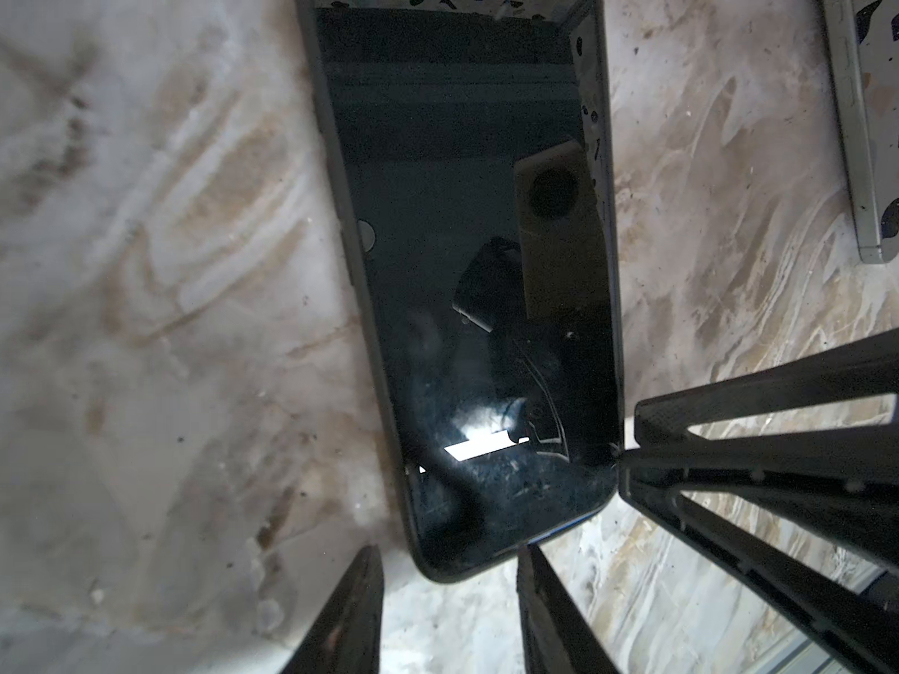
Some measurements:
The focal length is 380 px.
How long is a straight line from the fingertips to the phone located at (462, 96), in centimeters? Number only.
11.1
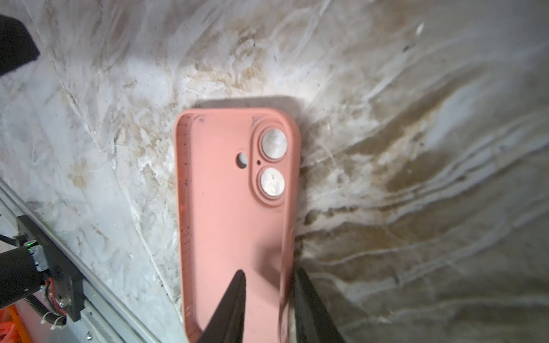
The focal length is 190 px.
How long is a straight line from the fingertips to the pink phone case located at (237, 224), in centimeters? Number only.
3.1
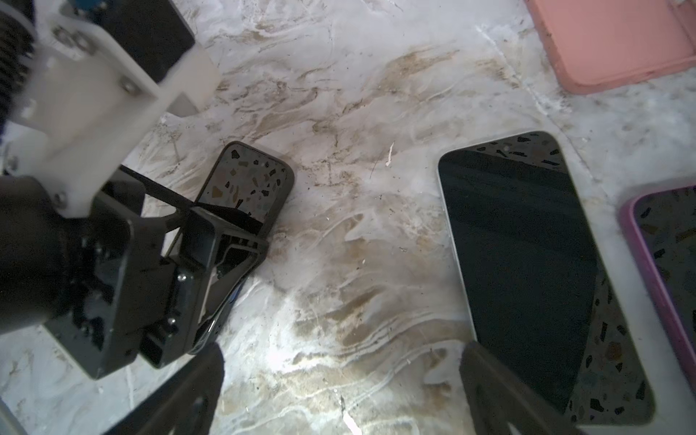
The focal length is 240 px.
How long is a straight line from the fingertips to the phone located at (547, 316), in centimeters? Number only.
11.3
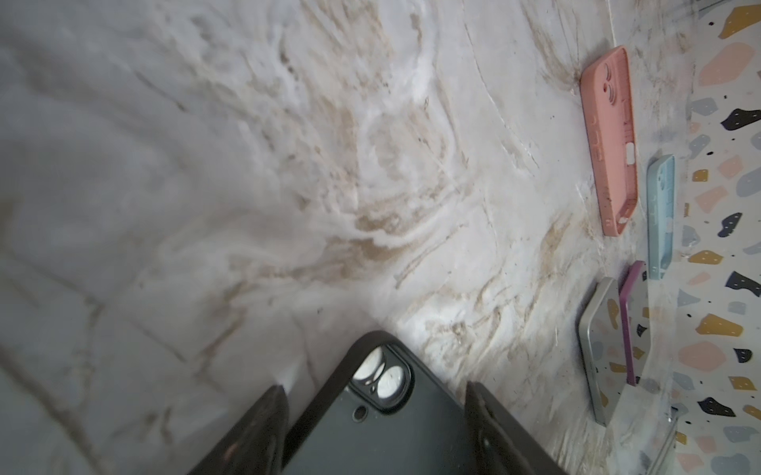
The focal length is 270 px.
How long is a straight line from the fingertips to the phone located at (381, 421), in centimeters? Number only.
3.3
